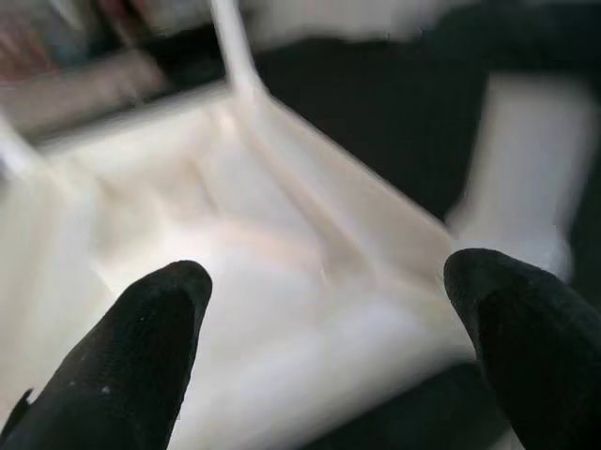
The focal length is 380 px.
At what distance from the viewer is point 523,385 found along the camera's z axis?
7.0cm

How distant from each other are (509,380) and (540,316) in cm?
1.4

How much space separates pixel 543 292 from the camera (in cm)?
7.1

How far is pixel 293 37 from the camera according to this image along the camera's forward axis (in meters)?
0.83

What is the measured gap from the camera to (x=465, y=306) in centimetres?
8.9

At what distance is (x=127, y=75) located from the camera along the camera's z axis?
84.1cm

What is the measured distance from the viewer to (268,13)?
2.872 ft

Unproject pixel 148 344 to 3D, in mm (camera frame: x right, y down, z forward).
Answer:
(-26, 20, 65)

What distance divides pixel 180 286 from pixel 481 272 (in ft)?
0.22

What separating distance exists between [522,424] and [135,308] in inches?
2.88

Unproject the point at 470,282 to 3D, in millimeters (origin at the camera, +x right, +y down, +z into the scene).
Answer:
(39, 13, 88)

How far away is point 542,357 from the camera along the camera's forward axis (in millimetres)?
67

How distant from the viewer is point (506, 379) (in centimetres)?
7.3

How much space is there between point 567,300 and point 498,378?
0.79 inches

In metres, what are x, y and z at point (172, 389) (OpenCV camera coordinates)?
(-0.024, 0.030, 0.070)

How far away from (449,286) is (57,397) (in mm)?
85

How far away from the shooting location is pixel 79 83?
854mm
